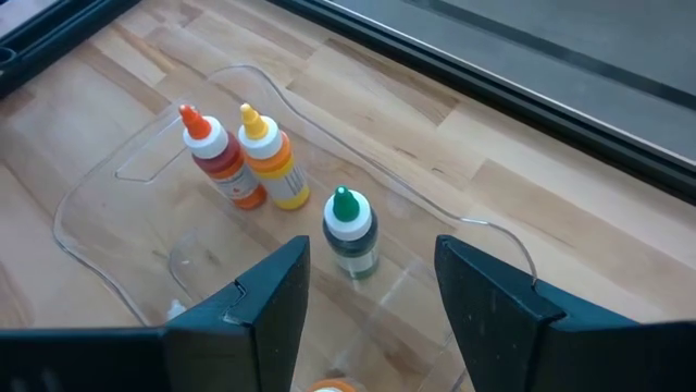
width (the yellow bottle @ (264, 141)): 3.2 cm
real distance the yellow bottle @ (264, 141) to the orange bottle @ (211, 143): 3.9 cm
